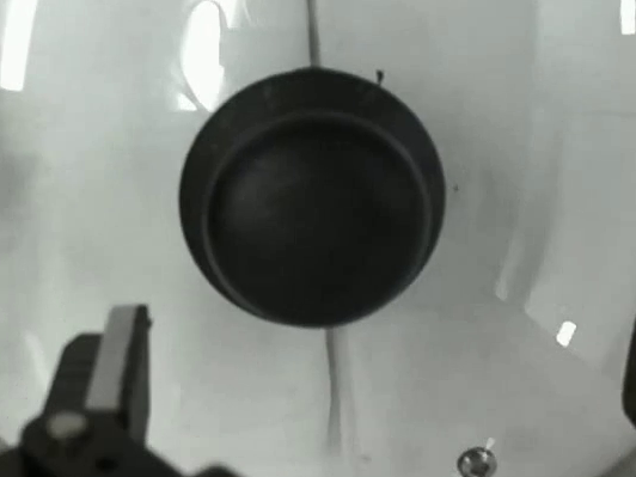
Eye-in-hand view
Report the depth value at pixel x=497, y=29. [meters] 0.23 m
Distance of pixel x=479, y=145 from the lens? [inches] 9 in
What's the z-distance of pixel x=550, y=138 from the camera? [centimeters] 23 cm
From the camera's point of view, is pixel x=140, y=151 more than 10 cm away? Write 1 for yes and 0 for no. 1
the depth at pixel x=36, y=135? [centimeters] 23 cm
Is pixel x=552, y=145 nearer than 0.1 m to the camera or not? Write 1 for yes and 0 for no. 0
